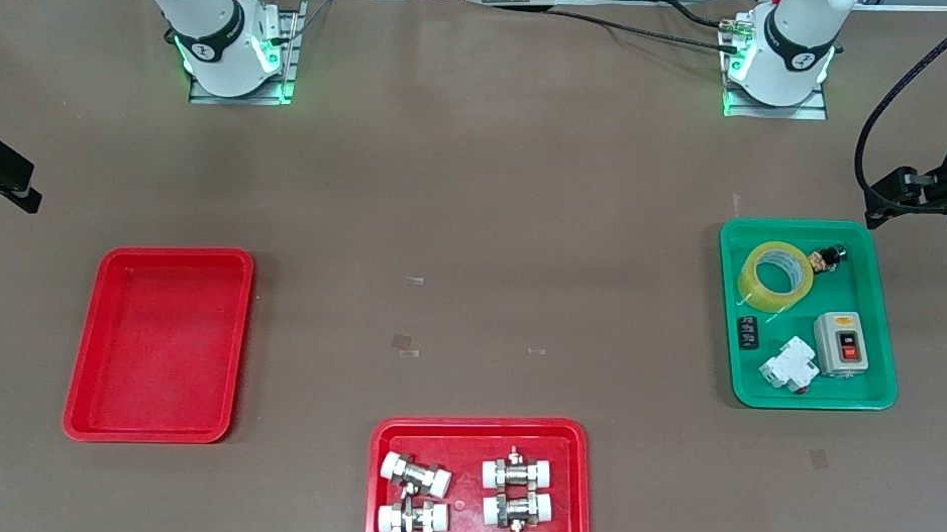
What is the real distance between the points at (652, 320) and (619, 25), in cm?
62.5
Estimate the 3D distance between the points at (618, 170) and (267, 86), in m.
0.703
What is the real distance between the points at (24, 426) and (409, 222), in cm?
71.0
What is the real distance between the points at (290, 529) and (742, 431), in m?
0.729
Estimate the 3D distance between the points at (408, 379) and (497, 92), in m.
0.582
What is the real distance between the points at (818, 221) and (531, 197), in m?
0.503
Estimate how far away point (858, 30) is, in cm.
132.2
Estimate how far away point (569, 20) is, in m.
1.312
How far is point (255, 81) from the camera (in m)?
1.279
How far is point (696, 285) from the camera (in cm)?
114.3
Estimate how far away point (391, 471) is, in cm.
99.5
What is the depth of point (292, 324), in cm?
112.1
